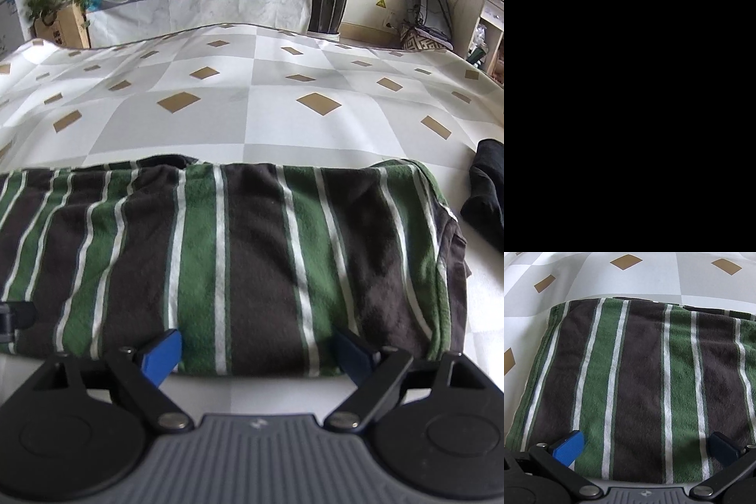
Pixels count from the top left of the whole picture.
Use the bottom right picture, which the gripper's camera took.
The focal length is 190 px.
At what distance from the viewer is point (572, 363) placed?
18.8 cm

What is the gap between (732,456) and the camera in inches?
3.86

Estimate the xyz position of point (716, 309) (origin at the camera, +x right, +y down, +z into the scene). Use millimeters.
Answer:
(96, -79, 195)

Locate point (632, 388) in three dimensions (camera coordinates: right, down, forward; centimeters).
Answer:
(0.2, 0.9, 16.9)

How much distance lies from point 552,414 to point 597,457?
0.057 m

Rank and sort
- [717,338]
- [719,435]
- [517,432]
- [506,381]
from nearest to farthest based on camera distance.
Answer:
[719,435] → [517,432] → [717,338] → [506,381]

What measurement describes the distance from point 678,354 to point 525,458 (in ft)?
0.506

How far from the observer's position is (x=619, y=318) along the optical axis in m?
0.208

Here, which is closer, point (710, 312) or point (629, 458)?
point (629, 458)

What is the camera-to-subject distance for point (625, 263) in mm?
281

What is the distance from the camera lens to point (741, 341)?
177 mm

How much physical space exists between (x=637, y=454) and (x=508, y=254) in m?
0.663

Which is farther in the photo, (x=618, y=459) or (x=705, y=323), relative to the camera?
(x=705, y=323)

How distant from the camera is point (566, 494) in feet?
0.179

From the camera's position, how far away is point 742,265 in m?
0.259

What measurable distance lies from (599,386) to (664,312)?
0.356 feet

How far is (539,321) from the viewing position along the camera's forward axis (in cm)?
26.4

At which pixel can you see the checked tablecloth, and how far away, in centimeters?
(644, 273), 26.1 centimeters
